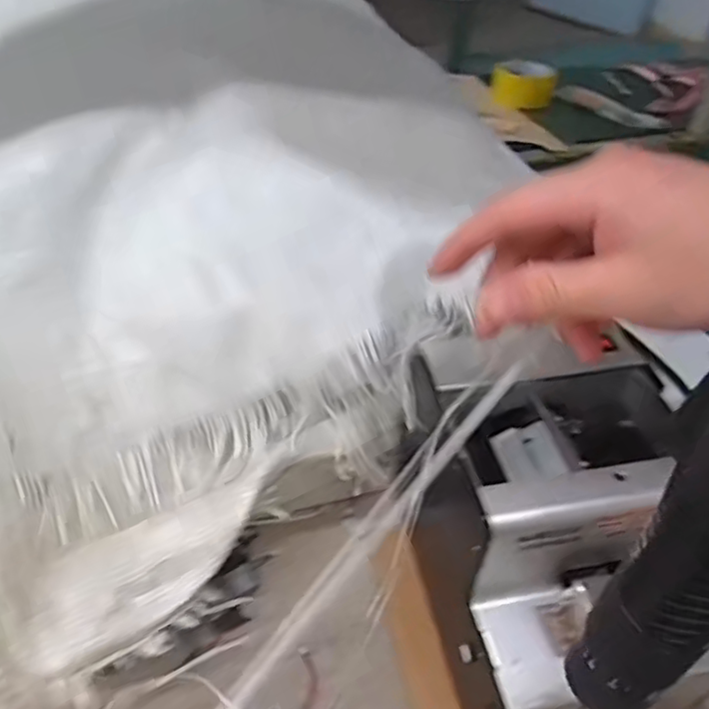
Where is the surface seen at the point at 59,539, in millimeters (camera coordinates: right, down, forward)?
(-148, 93, 333)

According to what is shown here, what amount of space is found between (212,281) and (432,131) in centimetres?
19.5

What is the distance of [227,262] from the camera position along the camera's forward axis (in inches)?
15.63

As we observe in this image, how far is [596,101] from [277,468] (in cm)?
85.7

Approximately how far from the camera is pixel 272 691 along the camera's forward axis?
1.233 ft

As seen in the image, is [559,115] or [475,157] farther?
[559,115]

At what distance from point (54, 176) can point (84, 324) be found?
8.7 centimetres

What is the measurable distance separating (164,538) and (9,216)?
0.201 meters

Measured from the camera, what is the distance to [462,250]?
0.288 m

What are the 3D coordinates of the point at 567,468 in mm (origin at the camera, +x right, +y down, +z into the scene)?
(109, 59, 339)

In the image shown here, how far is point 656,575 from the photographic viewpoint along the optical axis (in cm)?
20.7

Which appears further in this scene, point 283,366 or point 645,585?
point 283,366

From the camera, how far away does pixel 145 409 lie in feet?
1.305

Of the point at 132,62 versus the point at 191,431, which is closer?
the point at 191,431

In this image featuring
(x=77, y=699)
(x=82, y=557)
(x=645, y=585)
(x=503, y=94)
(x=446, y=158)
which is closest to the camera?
(x=645, y=585)

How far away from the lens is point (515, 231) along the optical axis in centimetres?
27.1

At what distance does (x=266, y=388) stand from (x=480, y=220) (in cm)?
17.8

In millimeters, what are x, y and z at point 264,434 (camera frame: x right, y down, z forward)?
(-56, 49, 408)

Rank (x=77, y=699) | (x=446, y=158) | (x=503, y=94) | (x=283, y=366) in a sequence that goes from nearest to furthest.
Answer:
(x=77, y=699)
(x=283, y=366)
(x=446, y=158)
(x=503, y=94)

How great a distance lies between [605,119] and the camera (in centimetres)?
96.9

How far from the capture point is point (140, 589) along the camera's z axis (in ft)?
1.093

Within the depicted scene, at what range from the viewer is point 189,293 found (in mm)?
401

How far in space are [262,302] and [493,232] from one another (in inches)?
6.52
